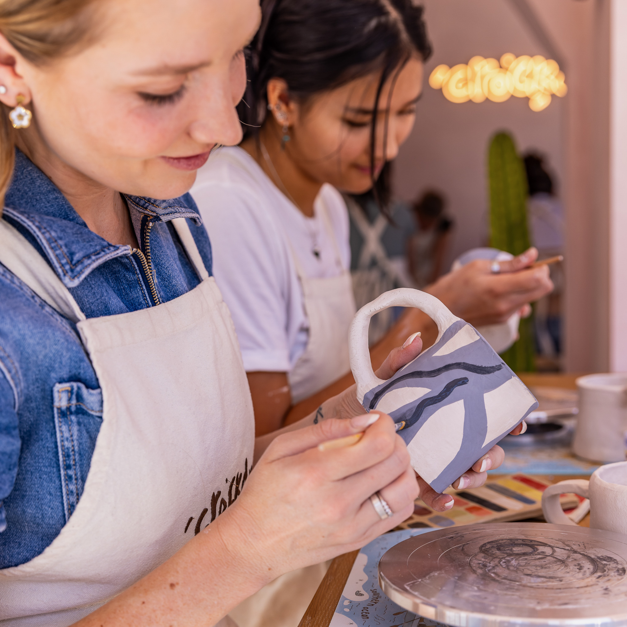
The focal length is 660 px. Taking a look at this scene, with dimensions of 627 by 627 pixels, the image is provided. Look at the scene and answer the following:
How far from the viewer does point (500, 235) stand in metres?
3.09

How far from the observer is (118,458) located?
682 millimetres

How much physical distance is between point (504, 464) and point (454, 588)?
0.63 m

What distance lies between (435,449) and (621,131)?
5.70 feet

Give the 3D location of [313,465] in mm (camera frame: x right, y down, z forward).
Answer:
(0, 134, 583)

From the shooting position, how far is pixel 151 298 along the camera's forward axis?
0.83 metres

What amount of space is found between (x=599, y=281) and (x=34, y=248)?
2.25 m

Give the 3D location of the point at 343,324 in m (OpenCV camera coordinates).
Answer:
(0.07, 0.03, 1.58)

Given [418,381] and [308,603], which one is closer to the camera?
[418,381]

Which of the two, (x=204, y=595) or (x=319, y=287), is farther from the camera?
(x=319, y=287)

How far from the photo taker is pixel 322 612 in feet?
2.41

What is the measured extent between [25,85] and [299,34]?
0.81m

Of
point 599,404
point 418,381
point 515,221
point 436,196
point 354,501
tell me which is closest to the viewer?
point 354,501

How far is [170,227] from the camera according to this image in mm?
971

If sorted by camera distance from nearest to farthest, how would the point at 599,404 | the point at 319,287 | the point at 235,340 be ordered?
the point at 235,340 < the point at 599,404 < the point at 319,287

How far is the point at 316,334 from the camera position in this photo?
4.75 feet

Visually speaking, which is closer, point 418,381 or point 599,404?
point 418,381

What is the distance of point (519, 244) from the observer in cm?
307

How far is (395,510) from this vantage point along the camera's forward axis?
1.99ft

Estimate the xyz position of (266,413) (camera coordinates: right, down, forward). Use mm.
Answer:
(-88, 189, 1247)

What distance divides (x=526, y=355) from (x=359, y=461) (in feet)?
8.98

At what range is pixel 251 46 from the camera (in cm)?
132

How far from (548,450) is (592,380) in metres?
0.16
